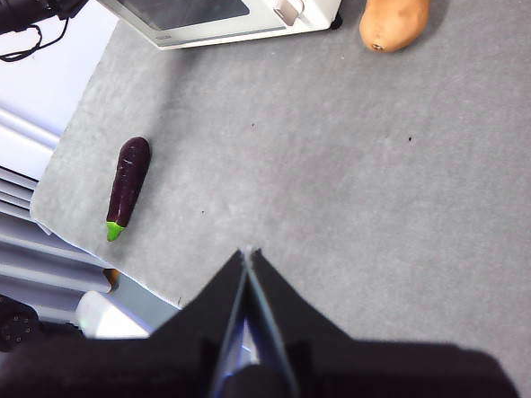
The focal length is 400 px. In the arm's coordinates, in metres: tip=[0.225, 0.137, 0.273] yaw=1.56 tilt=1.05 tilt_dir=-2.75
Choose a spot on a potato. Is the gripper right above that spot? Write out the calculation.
Potato: pixel (396, 15)
Where the gripper would land: (439, 362)
Offset right in the picture ≈ 0.047 m, after correcting for the viewing angle (in raw pixels, the point is left of the landing spot)
Offset up in the picture ≈ 0.313 m
Picture right, in the arm's axes = (cos(yaw), sin(yaw)) = (cos(1.56), sin(1.56)) = (0.011, 1.000)
Picture up, in the arm's axes = (-sin(yaw), cos(yaw)) = (-1.000, 0.011)
Move = offset right * picture right + offset up * picture up = 0.047 * (0.011, 1.000) + 0.313 * (-1.000, 0.011) = (-0.312, 0.050) m
Target = tip + move = (0.225, 0.137) + (-0.312, 0.050) = (-0.087, 0.187) m
Length of the move = sqrt((-0.312)^2 + 0.050^2) = 0.316 m
Lined up (within 0.02 m)? 0.316 >= 0.02, so no
